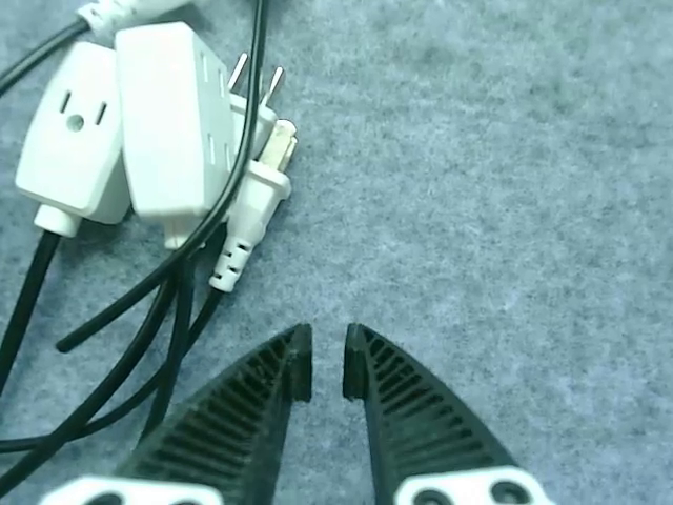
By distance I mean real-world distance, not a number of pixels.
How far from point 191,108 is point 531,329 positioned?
12.3cm

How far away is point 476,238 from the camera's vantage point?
0.16m

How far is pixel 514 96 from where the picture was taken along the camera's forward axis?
165 mm

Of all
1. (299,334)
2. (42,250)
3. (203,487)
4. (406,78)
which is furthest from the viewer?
(406,78)

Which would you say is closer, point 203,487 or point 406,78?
point 203,487

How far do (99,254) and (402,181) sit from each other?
4.05 inches

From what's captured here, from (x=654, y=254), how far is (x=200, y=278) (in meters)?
0.15

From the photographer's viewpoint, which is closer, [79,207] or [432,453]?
[432,453]

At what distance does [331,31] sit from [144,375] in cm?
13.1

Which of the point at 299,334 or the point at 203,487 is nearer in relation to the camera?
the point at 203,487

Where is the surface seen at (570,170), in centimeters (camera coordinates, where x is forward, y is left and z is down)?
(16.2, -7.5, -2.8)

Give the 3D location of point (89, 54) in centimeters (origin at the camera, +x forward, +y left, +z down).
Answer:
(14.2, 7.8, -6.0)

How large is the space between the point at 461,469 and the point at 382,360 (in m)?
0.04

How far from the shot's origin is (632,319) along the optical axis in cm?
15.6

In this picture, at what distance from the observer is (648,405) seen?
0.499 ft

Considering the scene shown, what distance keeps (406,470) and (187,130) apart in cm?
9.9

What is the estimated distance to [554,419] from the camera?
151 millimetres

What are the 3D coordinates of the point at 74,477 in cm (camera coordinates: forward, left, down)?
(14.6, 8.5, 6.9)

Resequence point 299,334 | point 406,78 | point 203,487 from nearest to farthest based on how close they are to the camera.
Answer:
point 203,487 → point 299,334 → point 406,78

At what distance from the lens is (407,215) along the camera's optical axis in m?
0.16

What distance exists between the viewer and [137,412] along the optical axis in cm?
14.9

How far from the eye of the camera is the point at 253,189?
14.5 centimetres

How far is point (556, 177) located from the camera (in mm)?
161
